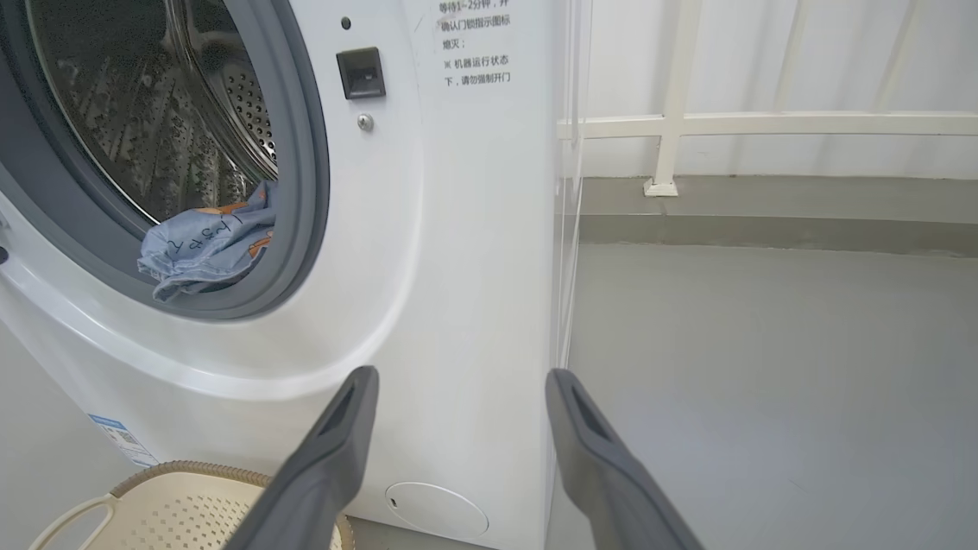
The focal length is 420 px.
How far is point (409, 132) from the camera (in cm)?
20.9
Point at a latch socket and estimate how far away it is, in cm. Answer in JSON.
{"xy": [360, 72], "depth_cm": 20.3}
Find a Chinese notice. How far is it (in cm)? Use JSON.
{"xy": [477, 50], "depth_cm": 16.8}
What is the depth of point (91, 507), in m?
0.387
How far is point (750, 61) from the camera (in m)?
0.761
